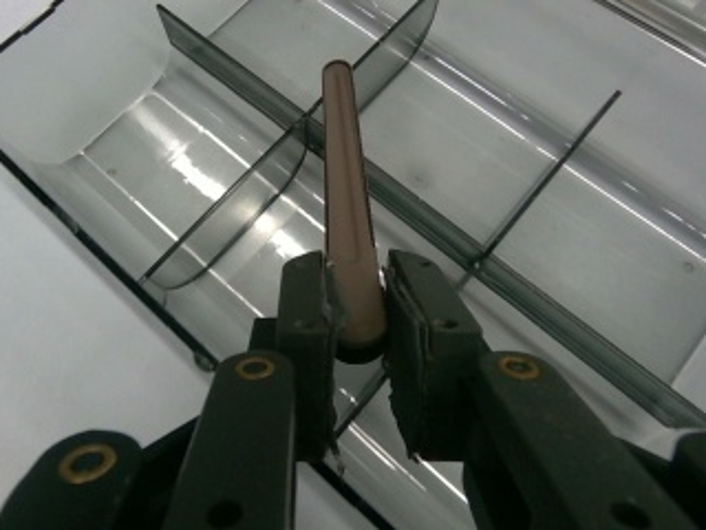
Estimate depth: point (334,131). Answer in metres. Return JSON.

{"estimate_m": 0.124}

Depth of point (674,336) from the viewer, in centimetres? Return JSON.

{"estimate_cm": 14.0}

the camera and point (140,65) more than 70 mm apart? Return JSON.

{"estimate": true}

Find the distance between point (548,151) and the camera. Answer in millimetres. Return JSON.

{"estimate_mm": 155}

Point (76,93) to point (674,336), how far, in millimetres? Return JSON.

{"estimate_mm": 184}

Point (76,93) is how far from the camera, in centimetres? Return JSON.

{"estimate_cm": 13.3}

